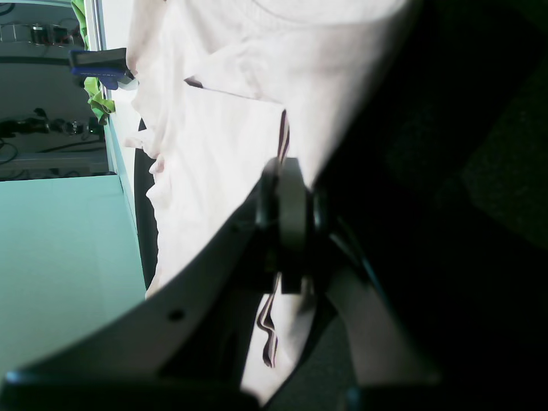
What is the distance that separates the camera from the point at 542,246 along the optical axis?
0.070 metres

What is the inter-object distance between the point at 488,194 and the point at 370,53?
5.3cm

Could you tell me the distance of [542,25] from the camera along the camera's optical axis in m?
0.065

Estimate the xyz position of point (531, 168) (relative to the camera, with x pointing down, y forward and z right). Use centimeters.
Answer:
(-0.9, 7.0, 6.2)

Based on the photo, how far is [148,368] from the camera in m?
0.049

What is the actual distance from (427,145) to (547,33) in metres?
0.036

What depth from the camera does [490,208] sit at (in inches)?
3.12

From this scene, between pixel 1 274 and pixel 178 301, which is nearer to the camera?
pixel 178 301

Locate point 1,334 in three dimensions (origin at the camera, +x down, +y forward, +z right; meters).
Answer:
(0.239, 0.614, -0.500)

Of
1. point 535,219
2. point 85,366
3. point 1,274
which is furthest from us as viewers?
point 1,274

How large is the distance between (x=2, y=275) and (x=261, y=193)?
792 mm

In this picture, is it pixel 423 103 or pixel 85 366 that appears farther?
pixel 423 103

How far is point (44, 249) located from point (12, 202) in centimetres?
14.1

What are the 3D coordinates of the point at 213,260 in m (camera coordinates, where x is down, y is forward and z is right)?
(0.013, 0.075, -0.014)

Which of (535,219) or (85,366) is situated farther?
(535,219)

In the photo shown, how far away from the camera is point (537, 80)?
0.067 m

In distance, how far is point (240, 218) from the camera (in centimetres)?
9.0

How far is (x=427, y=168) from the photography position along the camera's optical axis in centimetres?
8.9

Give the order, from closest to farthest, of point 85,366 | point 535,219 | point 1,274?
point 85,366 → point 535,219 → point 1,274

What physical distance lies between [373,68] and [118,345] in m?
0.094

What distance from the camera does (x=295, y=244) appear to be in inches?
3.67

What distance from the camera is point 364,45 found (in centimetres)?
9.2
